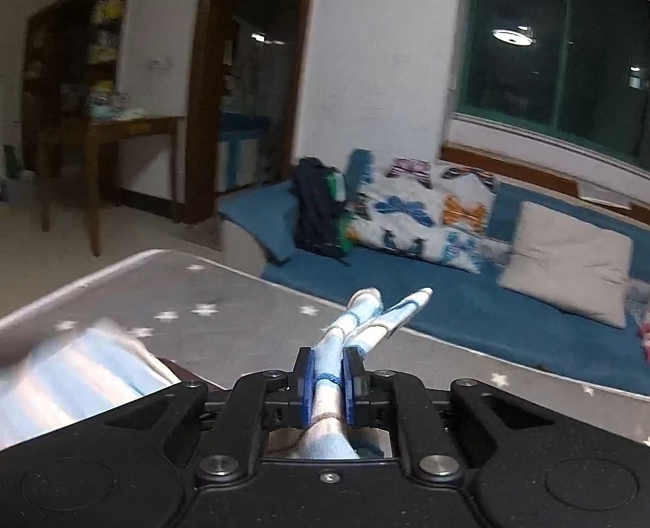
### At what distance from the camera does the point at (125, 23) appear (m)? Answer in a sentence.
From where the picture was taken, the point at (125, 23) is about 2.00 m away.

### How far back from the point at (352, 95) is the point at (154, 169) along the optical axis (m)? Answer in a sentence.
Relative to the point at (352, 95), the point at (154, 169) is further back by 0.71 m.

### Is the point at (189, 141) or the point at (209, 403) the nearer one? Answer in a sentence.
Measured from the camera, the closer of the point at (189, 141) and the point at (209, 403) is the point at (209, 403).

